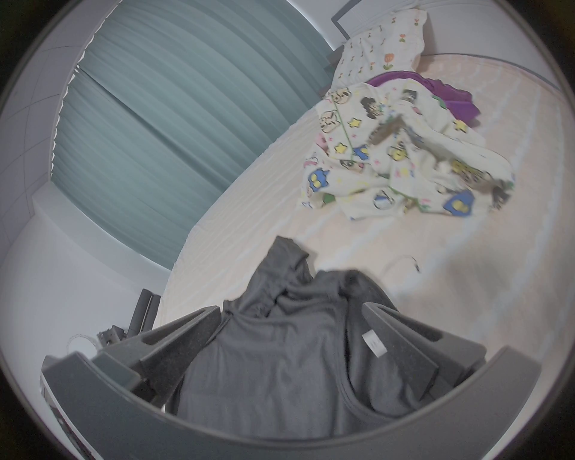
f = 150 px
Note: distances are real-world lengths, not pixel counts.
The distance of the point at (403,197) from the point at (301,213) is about 188 mm.
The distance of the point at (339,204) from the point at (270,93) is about 1361 mm.
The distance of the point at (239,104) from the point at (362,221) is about 1410 mm.
